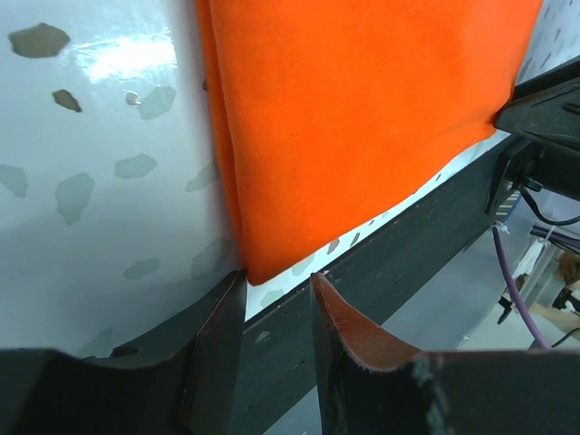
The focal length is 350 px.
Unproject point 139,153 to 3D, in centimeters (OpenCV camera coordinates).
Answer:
(-4.3, -1.8, 9.7)

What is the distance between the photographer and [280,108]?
114mm

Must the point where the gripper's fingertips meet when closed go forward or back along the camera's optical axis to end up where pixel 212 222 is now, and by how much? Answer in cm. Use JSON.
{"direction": "back", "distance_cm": 2.1}

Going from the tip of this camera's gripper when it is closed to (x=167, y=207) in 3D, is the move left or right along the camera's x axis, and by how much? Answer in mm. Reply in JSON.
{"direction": "left", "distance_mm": 32}

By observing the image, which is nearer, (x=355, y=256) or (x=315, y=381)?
(x=355, y=256)

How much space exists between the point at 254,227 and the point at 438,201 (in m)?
0.187

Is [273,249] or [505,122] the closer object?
[273,249]

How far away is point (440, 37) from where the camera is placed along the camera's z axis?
15.2cm

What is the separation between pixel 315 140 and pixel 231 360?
0.082 m

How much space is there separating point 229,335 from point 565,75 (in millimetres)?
263

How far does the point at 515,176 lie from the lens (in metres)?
0.360

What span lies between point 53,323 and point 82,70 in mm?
72

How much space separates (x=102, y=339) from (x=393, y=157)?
145 mm

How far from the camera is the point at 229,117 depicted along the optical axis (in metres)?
0.108

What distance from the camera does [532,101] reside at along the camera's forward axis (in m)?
0.211

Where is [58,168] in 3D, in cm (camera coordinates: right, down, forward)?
(-5.8, -1.3, 8.5)

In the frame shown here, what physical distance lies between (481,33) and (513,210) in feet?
1.196

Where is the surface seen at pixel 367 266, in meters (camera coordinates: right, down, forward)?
(0.047, 0.030, 0.231)

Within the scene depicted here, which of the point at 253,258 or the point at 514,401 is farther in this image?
the point at 253,258

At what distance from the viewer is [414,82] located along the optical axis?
15.5cm

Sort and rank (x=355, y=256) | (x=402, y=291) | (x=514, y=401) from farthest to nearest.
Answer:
(x=402, y=291), (x=355, y=256), (x=514, y=401)

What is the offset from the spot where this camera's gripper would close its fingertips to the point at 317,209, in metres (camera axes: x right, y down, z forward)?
(0.017, -0.029, 0.002)

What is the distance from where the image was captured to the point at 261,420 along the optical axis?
0.222m

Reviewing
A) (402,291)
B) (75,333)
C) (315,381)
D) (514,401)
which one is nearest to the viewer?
(514,401)

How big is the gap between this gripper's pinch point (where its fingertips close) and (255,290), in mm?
21

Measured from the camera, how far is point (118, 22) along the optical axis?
0.080 metres

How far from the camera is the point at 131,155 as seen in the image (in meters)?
0.096
